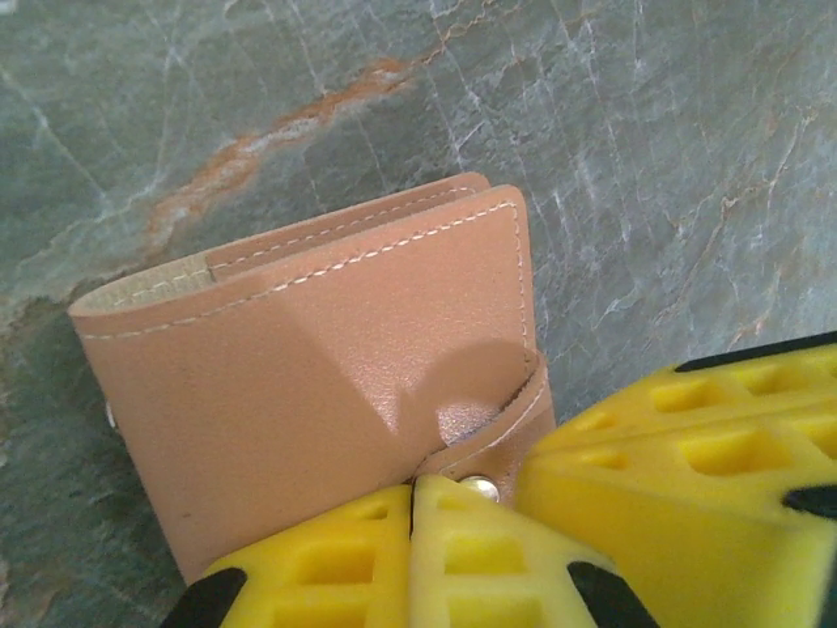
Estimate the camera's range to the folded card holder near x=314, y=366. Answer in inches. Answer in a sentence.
I'd say 2.8 inches.
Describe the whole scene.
A tan, folded wallet-like case with light stitching and a metal snap lies on a veined green-grey surface. Yellow gripper fingers with black parts reach in from the bottom and right, partly covering the case.
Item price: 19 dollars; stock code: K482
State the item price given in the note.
19 dollars
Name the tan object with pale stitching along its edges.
A wallet or card holder
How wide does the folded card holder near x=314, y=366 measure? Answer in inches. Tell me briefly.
About 1.8 inches.
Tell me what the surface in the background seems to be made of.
It looks like greenish-grey stone with rusty and pale veins.
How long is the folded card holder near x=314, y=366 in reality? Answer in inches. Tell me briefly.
Looks like 2.8 inches.
